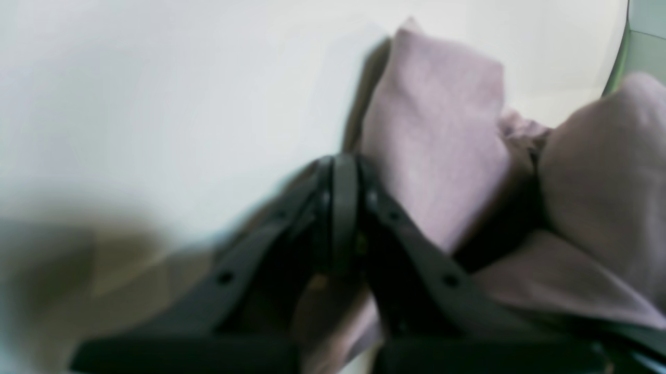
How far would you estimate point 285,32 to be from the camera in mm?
94

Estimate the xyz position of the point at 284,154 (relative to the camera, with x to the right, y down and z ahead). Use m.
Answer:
(-0.021, -0.014, 0.109)

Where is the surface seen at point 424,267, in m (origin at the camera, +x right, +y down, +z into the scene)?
(0.020, 0.018, 0.067)

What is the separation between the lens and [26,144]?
6.5 cm

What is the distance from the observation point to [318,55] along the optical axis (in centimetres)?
10.5

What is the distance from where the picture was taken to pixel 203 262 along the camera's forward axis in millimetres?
102

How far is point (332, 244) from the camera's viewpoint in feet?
0.316

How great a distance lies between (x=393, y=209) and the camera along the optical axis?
0.293 ft

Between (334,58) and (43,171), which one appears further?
(334,58)

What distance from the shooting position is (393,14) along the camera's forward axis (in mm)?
122

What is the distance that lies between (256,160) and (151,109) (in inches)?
1.38

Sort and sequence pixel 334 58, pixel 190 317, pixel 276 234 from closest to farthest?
pixel 190 317
pixel 276 234
pixel 334 58

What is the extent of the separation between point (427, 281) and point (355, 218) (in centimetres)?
3.7

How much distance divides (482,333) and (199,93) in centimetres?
9.4

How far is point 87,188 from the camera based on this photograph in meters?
0.075

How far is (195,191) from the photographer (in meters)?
0.093

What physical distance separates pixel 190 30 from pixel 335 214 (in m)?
0.068

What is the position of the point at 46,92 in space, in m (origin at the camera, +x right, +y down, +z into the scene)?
(-0.068, -0.023, 0.064)

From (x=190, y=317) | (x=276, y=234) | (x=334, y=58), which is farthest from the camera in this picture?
(x=334, y=58)

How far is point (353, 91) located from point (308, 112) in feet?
0.080

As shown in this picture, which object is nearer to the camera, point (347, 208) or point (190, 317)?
point (190, 317)

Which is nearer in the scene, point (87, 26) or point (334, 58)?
point (87, 26)
